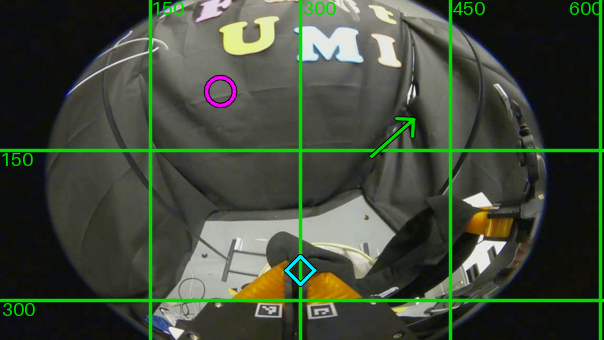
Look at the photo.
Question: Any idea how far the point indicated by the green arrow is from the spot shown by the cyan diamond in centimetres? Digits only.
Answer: 115.5

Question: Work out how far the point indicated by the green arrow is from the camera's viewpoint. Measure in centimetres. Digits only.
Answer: 87.4

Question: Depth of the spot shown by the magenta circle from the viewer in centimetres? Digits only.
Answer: 68.6

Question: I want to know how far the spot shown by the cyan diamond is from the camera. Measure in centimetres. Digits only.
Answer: 10.9

